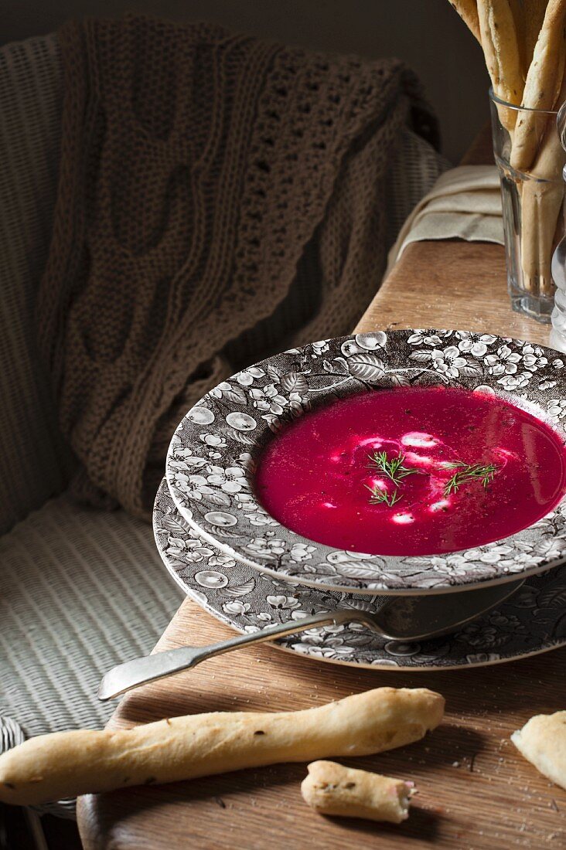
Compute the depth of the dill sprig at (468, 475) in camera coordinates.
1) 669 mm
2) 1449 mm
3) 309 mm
1
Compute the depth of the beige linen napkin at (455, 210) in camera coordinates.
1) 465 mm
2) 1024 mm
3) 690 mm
2
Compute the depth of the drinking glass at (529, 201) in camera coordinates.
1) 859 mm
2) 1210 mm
1
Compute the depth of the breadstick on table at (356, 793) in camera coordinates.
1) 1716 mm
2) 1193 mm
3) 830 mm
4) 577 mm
4
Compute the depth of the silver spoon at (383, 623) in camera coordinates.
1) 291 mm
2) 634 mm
2
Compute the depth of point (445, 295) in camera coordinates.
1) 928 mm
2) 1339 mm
1
